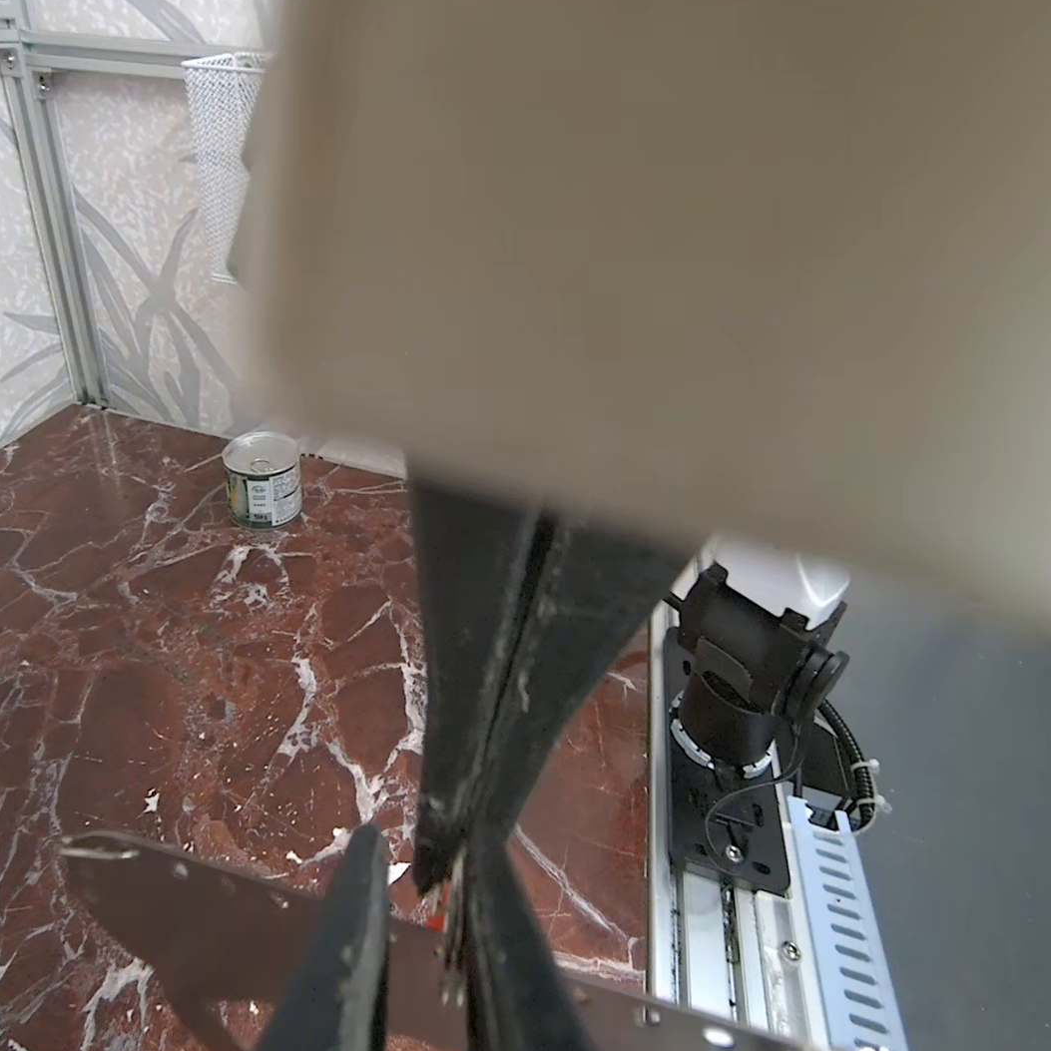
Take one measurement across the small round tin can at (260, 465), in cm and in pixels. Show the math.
True size: about 9.3 cm
Edge pixels: (259, 430), (264, 528)
Apparent size = sqrt((264 - 259)^2 + (528 - 430)^2) = 98 px
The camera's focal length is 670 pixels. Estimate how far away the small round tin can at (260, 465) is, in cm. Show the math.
Depth = focal length * true size / apparent size = 670 * 9.3 / 98 = 63.6 cm
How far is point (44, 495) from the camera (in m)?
0.688
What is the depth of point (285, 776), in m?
0.453
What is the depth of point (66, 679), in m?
0.506
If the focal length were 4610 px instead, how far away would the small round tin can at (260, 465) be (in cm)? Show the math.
Depth = focal length * true size / apparent size = 4610 * 9.3 / 98 = 437.5 cm
